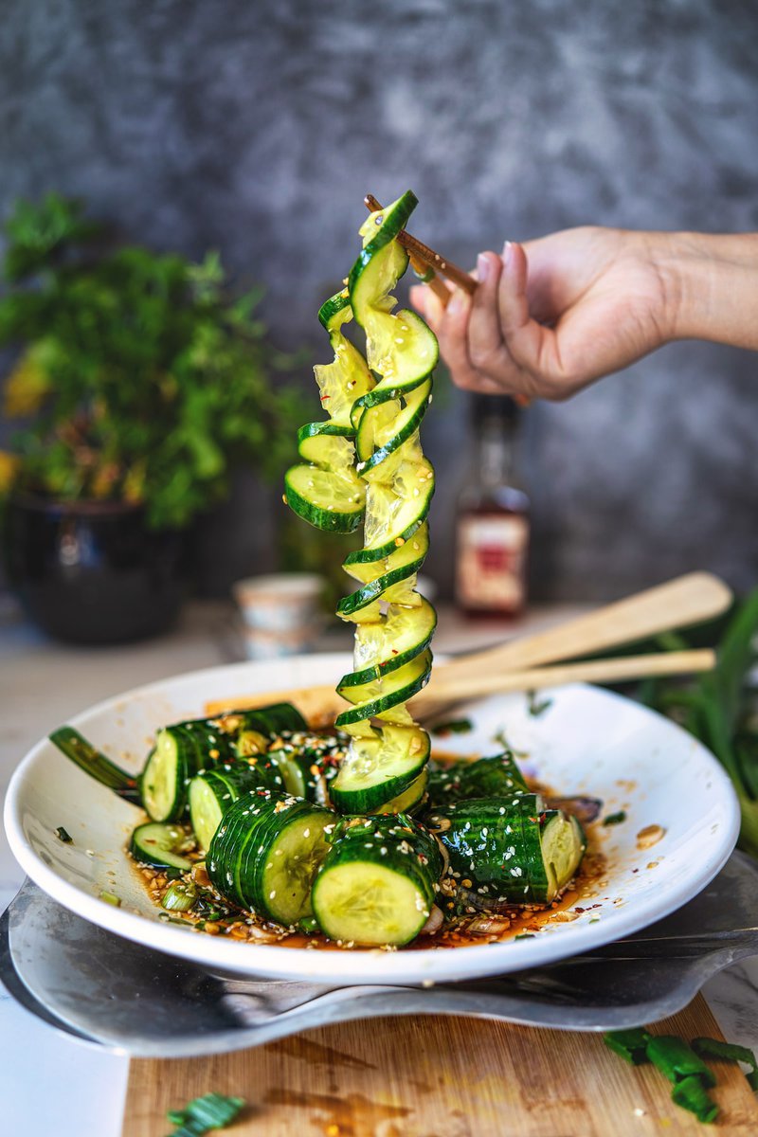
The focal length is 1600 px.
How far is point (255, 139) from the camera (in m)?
0.941
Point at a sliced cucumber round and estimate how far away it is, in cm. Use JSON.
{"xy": [377, 881], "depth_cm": 48.3}
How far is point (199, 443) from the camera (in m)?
0.852
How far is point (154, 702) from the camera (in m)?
0.654
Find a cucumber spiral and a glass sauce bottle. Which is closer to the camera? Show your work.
Cucumber spiral: pixel (386, 506), depth ~ 52.8 cm
Glass sauce bottle: pixel (492, 517), depth ~ 91.6 cm
Compare the depths: 52.8 < 91.6
Closer to the camera: cucumber spiral
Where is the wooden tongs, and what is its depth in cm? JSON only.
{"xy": [547, 650], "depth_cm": 72.6}
